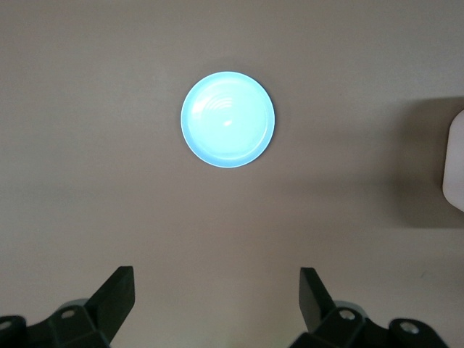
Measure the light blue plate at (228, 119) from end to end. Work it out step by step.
Actual span ≈ 18.7 cm
Endpoints: (228, 72), (228, 167)
Apparent span = 167 - 72 = 95 px
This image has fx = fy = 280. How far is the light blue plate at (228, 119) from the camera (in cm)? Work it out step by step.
Distance = focal length * actual span / apparent span = 280 * 18.7 / 95 = 55.1 cm
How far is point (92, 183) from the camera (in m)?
0.631
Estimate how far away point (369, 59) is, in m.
0.519
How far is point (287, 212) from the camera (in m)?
0.598
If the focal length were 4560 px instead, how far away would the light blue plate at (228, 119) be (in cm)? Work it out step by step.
Distance = focal length * actual span / apparent span = 4560 * 18.7 / 95 = 897.6 cm
